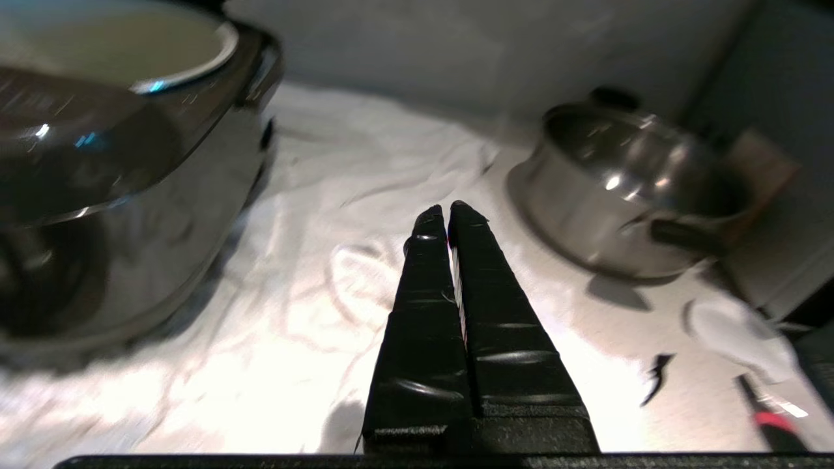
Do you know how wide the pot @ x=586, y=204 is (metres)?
About 0.218 metres
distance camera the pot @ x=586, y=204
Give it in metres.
About 0.462 metres
